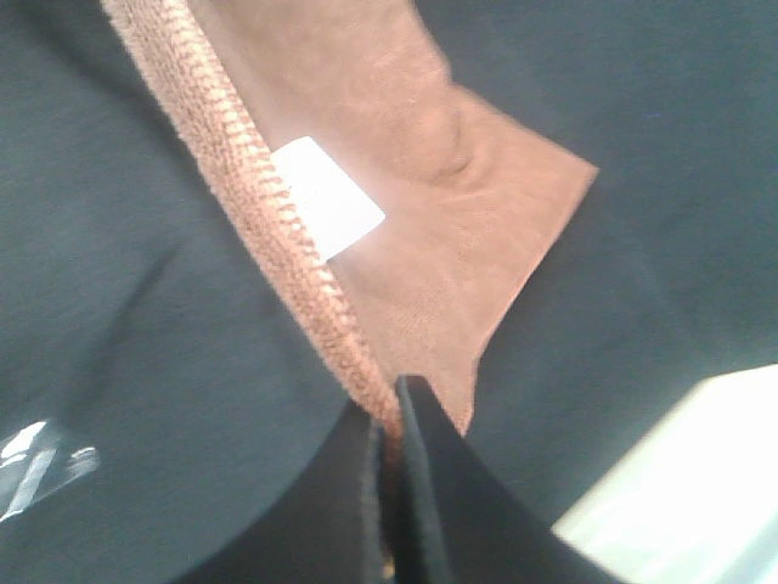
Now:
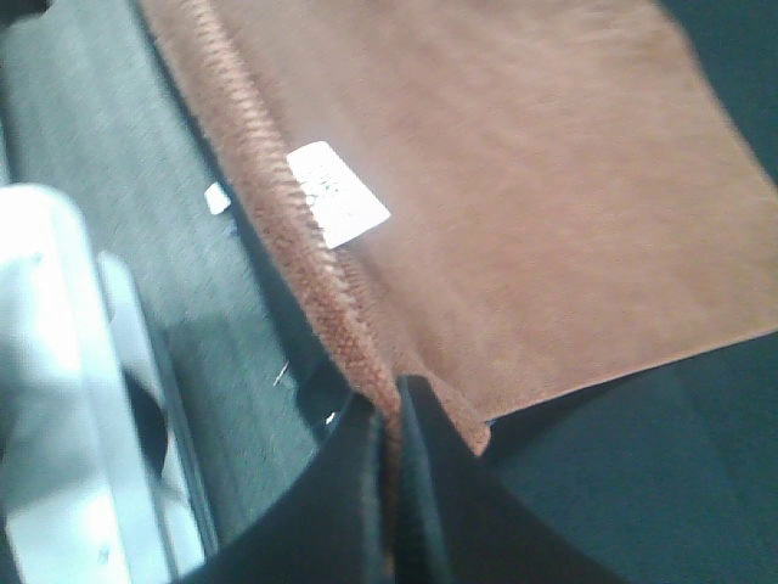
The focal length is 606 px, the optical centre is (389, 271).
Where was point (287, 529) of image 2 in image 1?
on the gripper
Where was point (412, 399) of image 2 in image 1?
on the gripper
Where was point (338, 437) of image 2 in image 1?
on the gripper
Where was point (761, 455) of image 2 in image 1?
hidden
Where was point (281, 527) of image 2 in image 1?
on the gripper
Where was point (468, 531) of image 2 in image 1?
on the gripper
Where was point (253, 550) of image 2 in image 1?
on the gripper
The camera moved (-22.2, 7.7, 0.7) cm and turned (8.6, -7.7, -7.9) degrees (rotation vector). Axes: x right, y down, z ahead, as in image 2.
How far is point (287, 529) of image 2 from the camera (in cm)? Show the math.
In image 1: it moves with the camera, so can't triangulate
Depth ≈ 7.0 cm
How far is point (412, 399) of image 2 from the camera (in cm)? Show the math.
In image 1: it moves with the camera, so can't triangulate
Depth ≈ 10.6 cm
